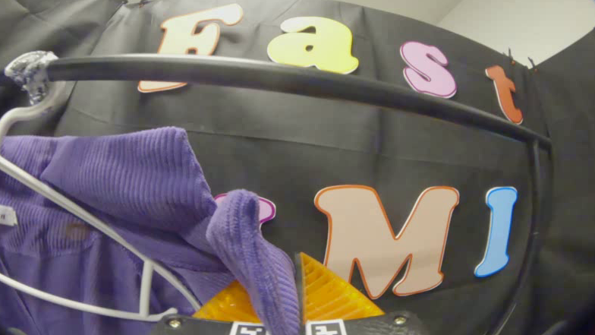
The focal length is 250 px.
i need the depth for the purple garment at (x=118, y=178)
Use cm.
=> approximately 10.8 cm
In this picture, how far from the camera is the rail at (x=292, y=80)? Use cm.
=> approximately 11.7 cm
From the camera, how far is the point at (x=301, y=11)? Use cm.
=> approximately 62.7 cm
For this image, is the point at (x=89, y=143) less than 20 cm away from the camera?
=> yes
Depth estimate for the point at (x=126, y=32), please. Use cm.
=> approximately 52.3 cm
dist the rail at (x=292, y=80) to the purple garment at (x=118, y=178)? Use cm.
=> approximately 11.4 cm
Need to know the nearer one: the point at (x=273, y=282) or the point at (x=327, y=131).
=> the point at (x=273, y=282)
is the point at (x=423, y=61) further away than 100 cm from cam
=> no
